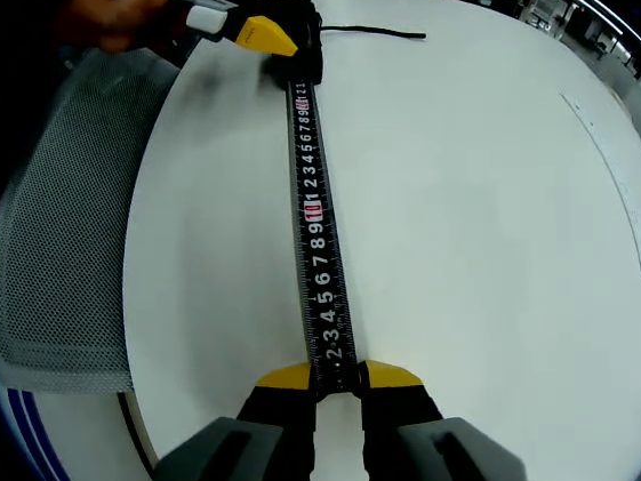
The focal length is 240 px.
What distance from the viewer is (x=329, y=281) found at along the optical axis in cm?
12.1

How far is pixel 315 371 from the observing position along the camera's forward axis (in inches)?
4.01

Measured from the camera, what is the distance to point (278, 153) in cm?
17.1

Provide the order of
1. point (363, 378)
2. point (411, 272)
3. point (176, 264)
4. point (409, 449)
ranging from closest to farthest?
point (409, 449) → point (363, 378) → point (411, 272) → point (176, 264)

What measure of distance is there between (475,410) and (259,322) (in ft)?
0.491

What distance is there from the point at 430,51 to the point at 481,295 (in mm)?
276

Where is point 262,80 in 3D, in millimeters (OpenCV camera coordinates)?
(-64, -166, 207)

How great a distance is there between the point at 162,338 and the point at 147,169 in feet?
0.535

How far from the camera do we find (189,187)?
174 millimetres

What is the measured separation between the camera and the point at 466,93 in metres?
0.175

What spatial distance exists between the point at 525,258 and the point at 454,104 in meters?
0.147

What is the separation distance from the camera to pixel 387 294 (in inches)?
5.20

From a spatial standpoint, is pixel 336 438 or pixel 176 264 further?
pixel 176 264

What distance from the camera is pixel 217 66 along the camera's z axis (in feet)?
0.779

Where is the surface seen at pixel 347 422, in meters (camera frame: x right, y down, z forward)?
(0.014, 0.105, 0.111)

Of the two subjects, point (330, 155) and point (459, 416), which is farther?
point (330, 155)

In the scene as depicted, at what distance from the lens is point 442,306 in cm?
12.5

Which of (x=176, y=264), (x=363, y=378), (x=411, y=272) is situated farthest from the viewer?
(x=176, y=264)

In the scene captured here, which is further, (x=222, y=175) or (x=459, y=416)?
(x=222, y=175)

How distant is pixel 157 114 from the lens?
23.0 cm

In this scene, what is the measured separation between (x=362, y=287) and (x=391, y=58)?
9.39 inches

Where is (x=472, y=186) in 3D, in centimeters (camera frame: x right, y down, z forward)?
(10.7, -4.0, 14.5)

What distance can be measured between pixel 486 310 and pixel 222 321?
16.7 centimetres
